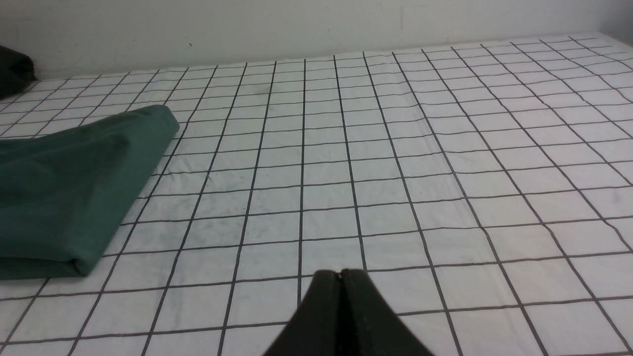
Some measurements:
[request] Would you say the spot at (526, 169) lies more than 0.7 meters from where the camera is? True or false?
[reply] false
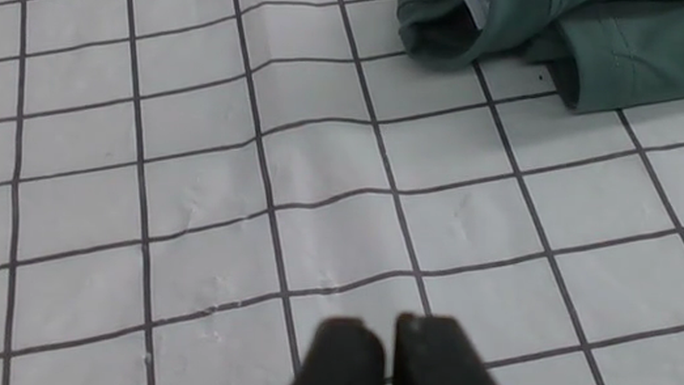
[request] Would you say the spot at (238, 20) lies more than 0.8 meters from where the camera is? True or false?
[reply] false
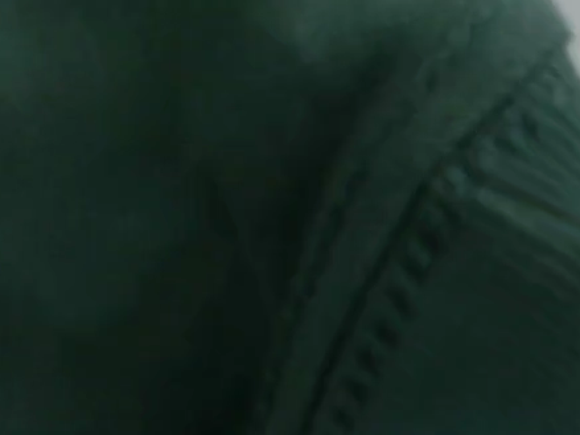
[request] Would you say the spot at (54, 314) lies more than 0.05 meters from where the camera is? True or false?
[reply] true
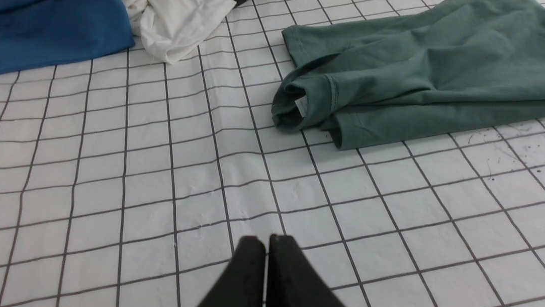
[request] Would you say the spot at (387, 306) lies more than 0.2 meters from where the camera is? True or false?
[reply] true
